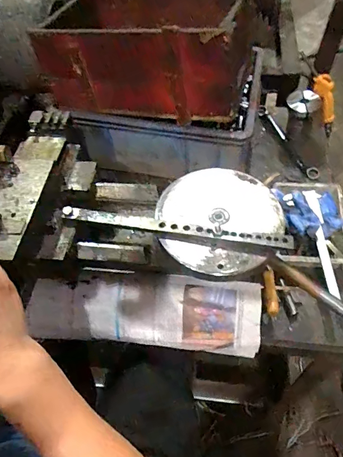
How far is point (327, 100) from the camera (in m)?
0.910
